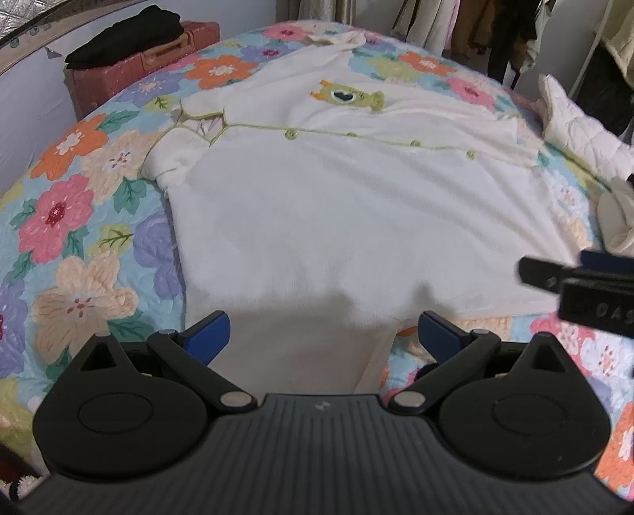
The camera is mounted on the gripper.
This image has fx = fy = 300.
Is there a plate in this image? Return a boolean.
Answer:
False
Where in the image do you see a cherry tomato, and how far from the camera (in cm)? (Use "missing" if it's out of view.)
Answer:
missing
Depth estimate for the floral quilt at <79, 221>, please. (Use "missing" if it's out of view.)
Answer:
32.1 centimetres
